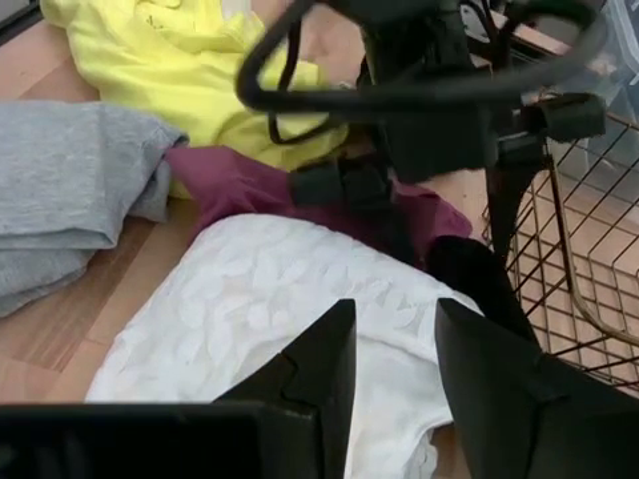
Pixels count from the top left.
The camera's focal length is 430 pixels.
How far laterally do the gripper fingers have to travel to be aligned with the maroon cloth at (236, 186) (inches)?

left: 3.1

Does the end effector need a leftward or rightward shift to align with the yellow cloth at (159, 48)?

left

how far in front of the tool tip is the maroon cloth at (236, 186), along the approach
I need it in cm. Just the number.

15.1

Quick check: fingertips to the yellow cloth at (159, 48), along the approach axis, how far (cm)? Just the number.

26.1

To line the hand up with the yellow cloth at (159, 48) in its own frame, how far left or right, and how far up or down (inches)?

left: 6.3, then up: 3.1

